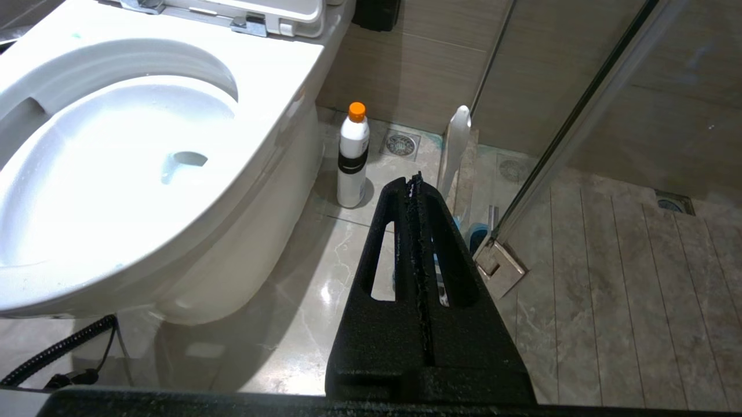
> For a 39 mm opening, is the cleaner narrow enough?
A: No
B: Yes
A
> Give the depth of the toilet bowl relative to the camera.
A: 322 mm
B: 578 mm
B
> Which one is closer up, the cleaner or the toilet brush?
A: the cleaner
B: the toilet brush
B
